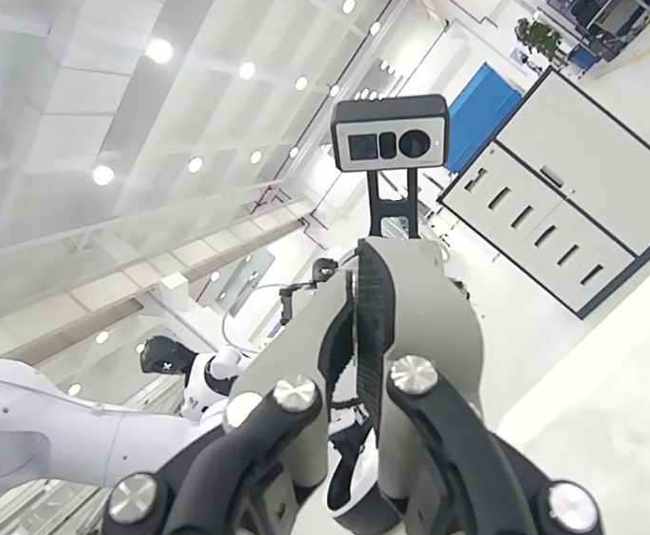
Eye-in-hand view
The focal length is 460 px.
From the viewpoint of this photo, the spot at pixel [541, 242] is 2033 millimeters away.
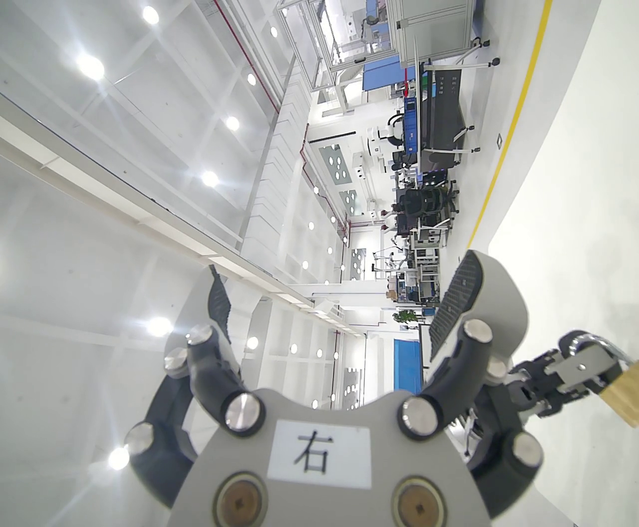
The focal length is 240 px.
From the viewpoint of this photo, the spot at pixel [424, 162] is 4128 millimeters away.
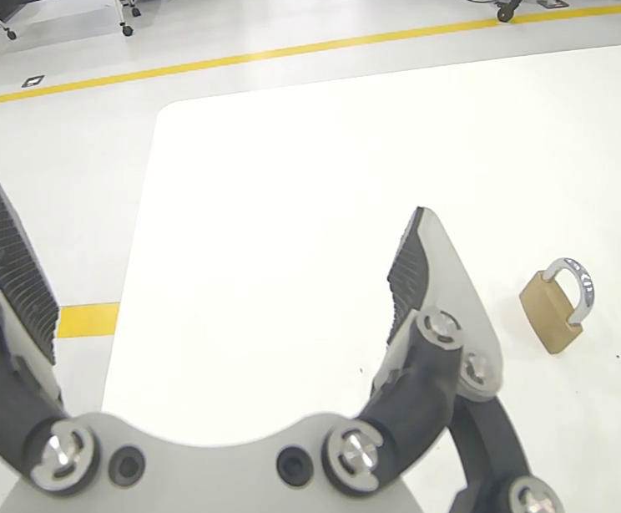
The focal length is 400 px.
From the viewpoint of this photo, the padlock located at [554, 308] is 293 millimeters away.
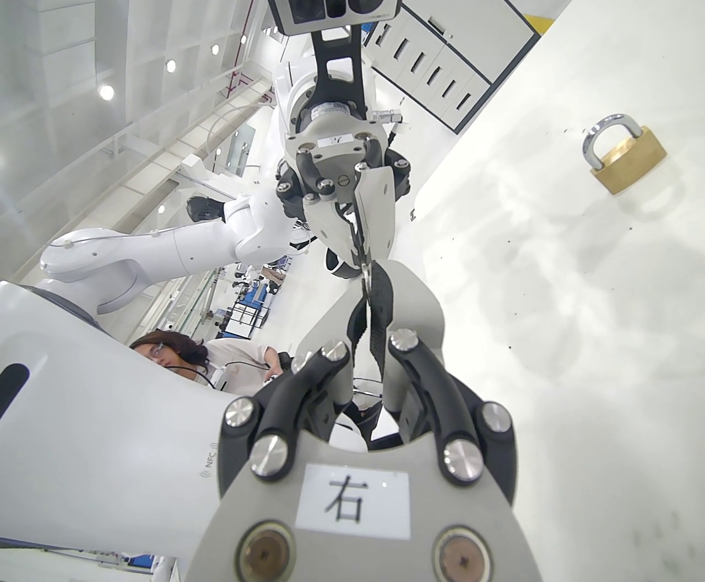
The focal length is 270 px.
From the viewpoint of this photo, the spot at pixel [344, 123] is 188 millimeters away.
